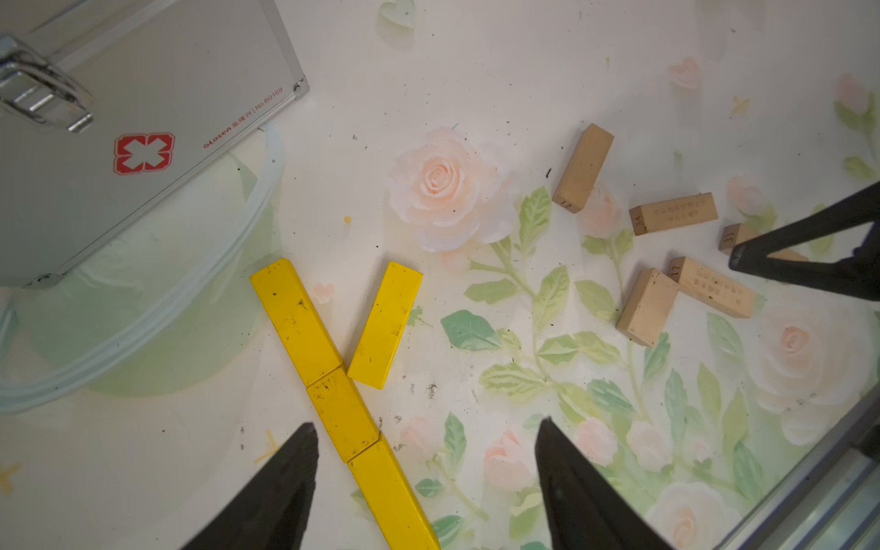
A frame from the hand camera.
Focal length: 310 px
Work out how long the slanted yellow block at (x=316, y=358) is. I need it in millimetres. about 90 mm
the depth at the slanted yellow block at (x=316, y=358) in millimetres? about 234 mm
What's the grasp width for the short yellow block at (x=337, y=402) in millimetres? about 33 mm
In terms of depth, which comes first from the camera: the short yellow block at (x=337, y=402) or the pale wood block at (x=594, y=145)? the short yellow block
